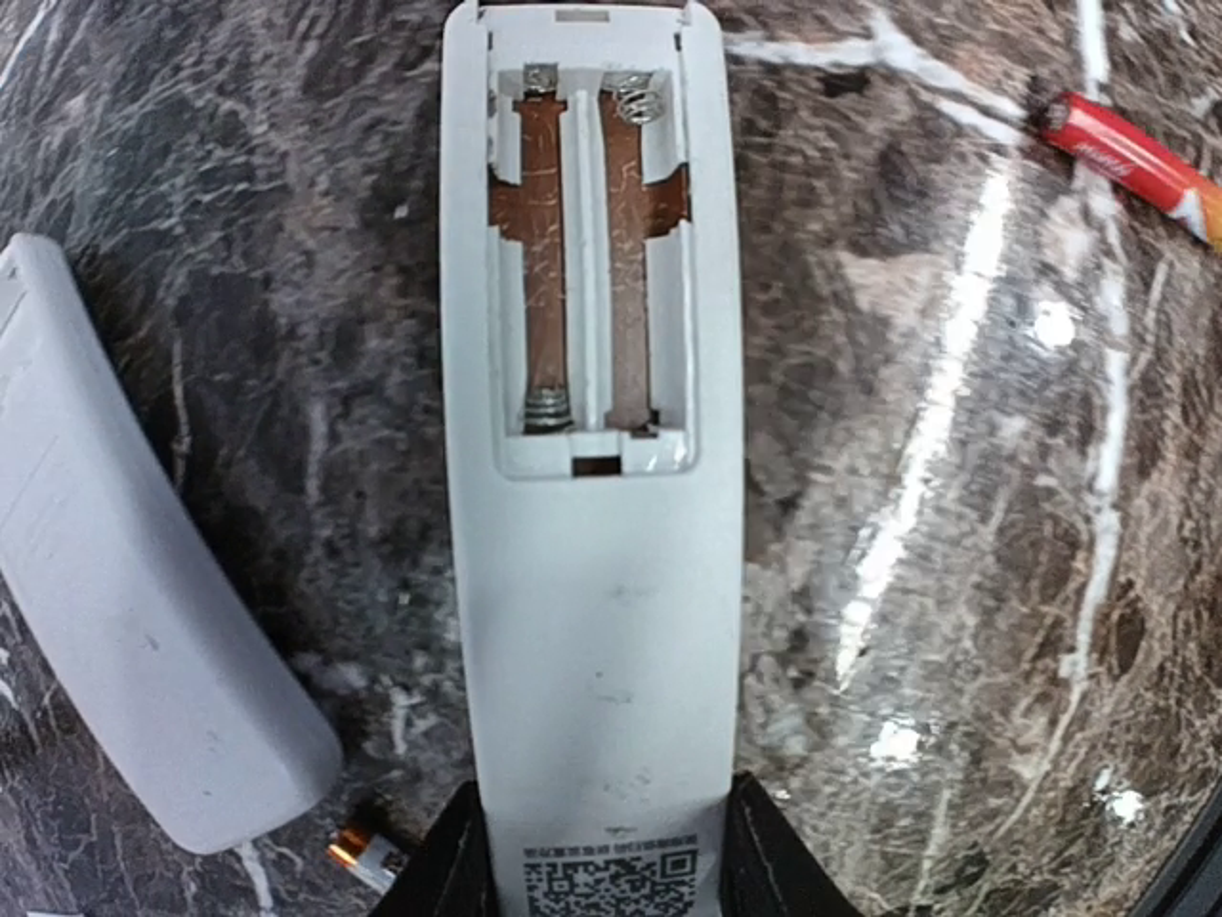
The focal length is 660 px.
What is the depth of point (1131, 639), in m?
0.089
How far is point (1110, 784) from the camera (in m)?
0.093
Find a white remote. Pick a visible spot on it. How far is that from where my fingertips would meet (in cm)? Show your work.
Where the fingertips would meet: at (610, 808), depth ~ 9.2 cm
White remote: at (598, 631), depth ~ 7.8 cm
Forward = object depth - fingertip depth = 7.8 - 9.2 = -1.4 cm
Right of the fingertips ~ -0.2 cm
Down from the fingertips ~ -3.3 cm
Distance = sqrt(forward**2 + right**2 + down**2) = sqrt((-1.4)**2 + (-0.2)**2 + (-3.3)**2) = 3.6 cm
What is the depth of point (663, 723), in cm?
8.0
